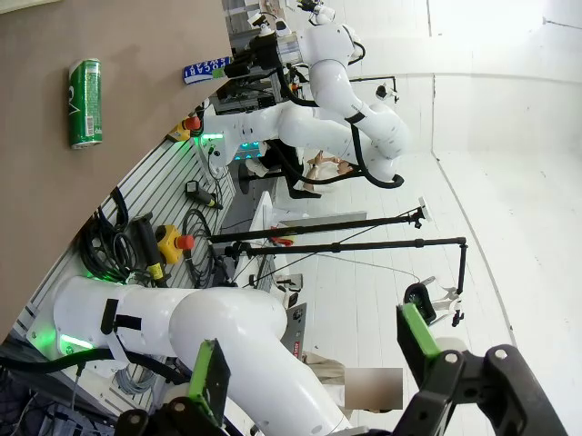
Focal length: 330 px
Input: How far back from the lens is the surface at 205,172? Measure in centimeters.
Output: About 118.6 centimeters.
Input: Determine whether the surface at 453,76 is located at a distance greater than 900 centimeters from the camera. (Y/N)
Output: N.
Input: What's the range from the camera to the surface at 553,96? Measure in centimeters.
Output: About 357.7 centimeters.
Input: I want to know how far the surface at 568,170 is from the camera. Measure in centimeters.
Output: About 354.6 centimeters.
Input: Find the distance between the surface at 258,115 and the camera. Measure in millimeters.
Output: About 1133 millimeters.
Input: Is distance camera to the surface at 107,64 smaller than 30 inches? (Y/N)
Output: Y.
